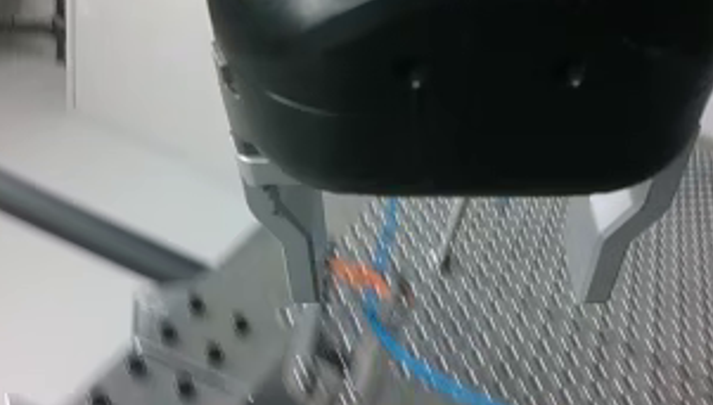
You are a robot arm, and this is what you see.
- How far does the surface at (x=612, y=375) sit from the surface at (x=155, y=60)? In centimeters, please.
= 156.7
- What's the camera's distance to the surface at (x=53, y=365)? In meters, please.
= 1.323
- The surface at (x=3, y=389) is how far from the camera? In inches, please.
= 49.8
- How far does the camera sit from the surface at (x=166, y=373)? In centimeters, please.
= 39.7
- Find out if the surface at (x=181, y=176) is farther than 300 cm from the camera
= No
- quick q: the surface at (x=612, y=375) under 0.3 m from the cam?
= No
